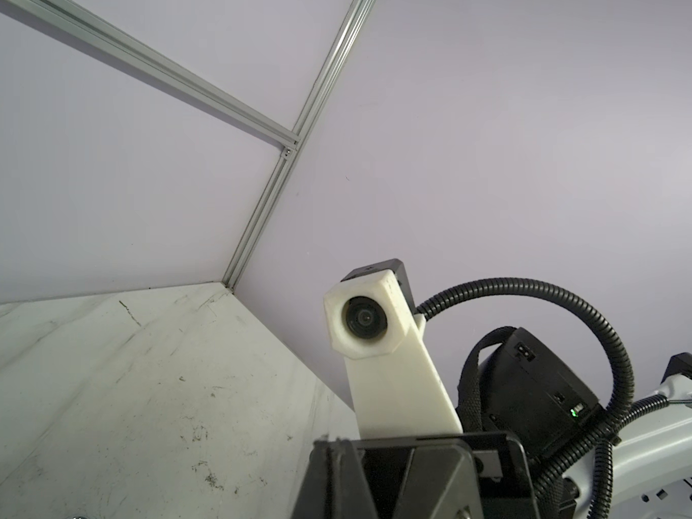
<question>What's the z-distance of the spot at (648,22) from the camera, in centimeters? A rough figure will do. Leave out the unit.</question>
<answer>60</answer>
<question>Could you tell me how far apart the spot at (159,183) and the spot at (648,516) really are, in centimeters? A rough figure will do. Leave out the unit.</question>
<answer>75</answer>
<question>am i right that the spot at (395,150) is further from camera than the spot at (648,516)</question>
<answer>yes</answer>
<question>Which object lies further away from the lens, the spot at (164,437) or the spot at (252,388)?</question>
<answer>spot at (252,388)</answer>
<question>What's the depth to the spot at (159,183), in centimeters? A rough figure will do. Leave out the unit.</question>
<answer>61</answer>
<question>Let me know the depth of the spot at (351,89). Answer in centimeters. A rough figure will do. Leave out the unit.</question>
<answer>80</answer>
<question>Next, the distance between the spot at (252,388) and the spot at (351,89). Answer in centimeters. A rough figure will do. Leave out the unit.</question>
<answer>64</answer>
